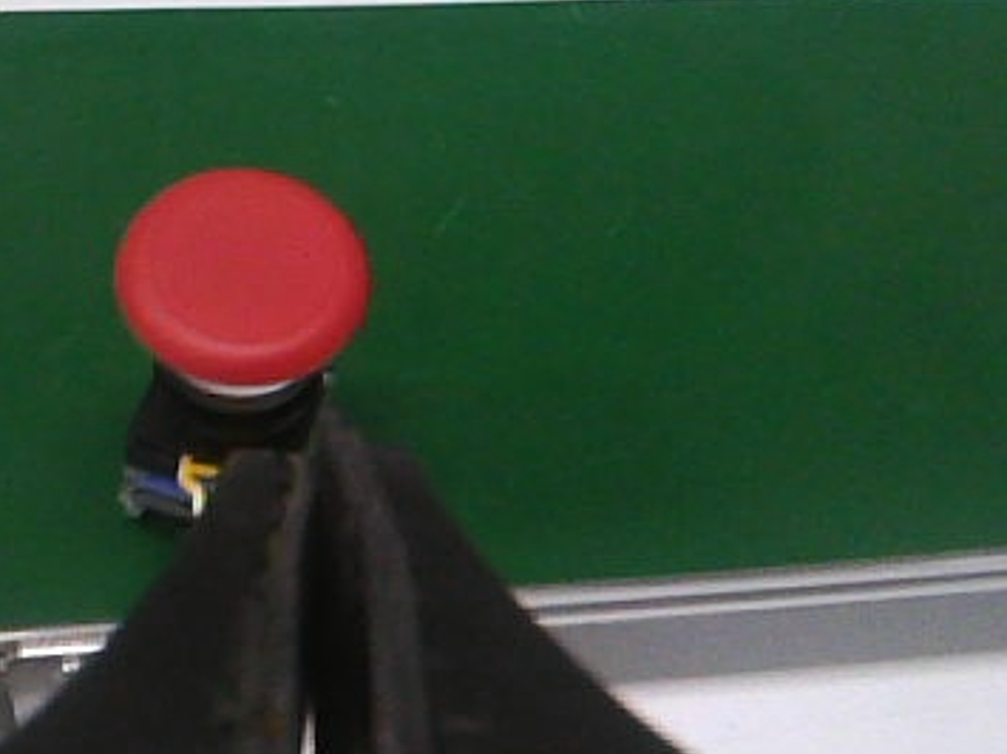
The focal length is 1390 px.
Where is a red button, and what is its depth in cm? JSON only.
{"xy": [242, 276], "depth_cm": 22.4}
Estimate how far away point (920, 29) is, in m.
0.35
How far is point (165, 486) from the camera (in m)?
0.25
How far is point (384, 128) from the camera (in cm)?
31.9
